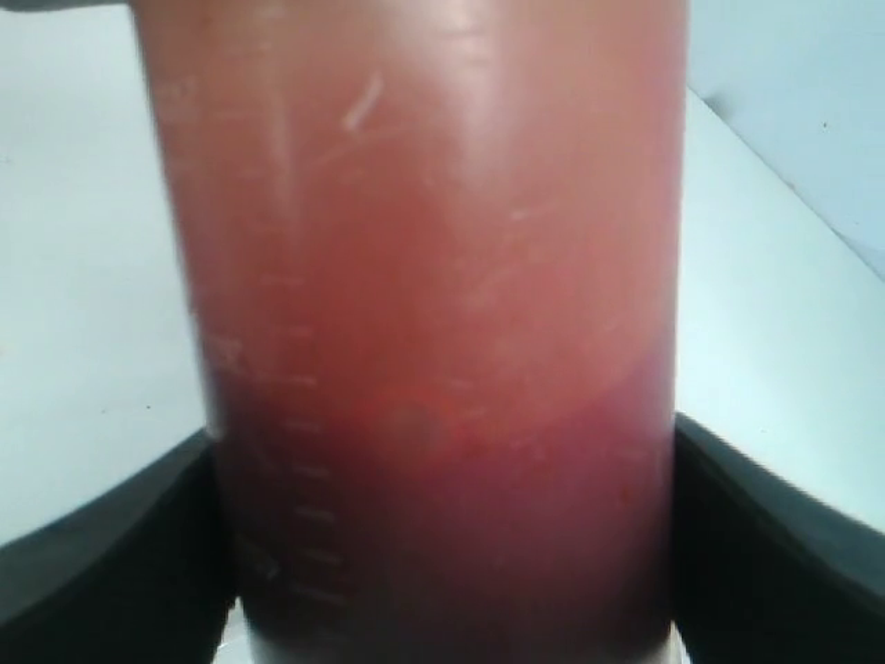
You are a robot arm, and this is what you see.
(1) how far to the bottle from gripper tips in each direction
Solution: Left 8 mm, up 34 mm and back 35 mm
